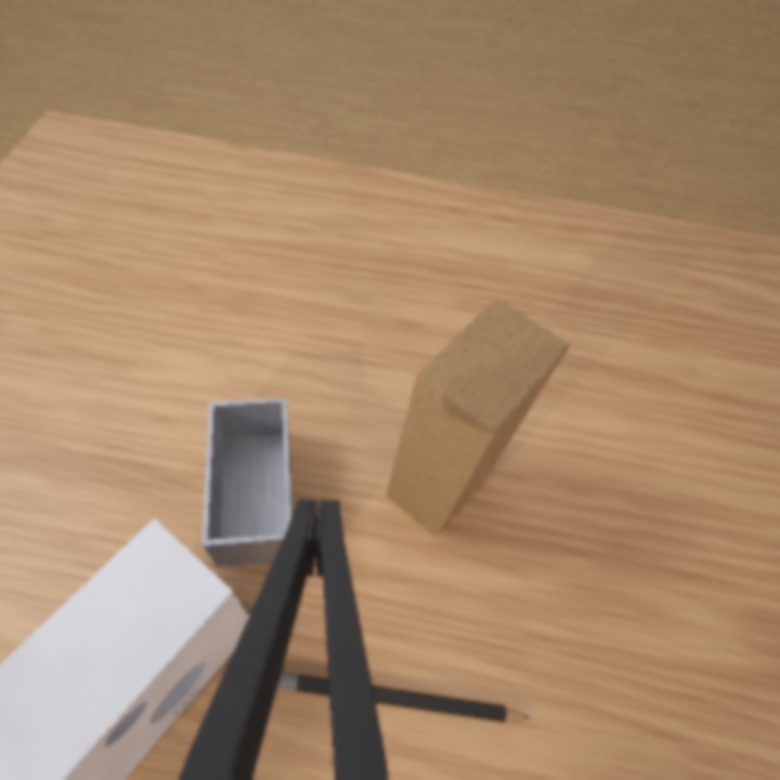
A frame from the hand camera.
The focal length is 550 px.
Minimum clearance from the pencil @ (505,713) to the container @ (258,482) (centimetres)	6.4
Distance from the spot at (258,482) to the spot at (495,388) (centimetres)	19.9
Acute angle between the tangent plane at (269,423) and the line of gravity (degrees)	1
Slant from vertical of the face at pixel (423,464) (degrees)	0
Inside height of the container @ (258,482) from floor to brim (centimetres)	4.7
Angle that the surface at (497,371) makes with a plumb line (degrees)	90
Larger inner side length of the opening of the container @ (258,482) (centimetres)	9.1
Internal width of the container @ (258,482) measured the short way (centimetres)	4.6
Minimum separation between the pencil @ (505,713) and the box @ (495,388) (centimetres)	9.3
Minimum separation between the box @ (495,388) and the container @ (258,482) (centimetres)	6.5
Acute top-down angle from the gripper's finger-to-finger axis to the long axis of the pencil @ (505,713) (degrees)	7
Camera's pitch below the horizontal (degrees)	57
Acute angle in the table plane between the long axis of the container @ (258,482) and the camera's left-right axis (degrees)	83
